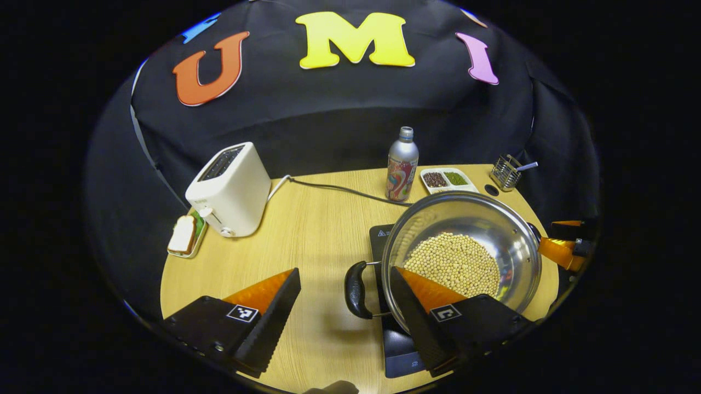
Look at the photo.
Operator: What is the position of the bottle in m, measured from the camera along the axes x right, y down, z forward?
Robot: (0.100, -0.089, 0.305)
Operator: Tell me the coordinates of the white toaster in the camera's frame of reference, where the axes are x right, y down, z forward, in m.
Robot: (-0.213, -0.015, 0.256)
